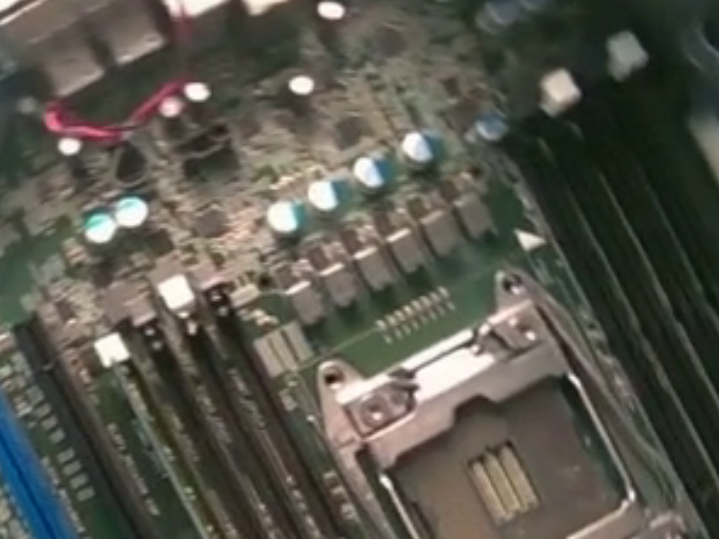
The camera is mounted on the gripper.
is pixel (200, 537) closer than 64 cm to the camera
Yep.
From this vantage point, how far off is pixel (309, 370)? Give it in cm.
27.0 cm.
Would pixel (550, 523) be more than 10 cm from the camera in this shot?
Yep.
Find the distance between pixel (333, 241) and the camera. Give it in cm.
27.5 cm.
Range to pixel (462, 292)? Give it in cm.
27.9 cm.
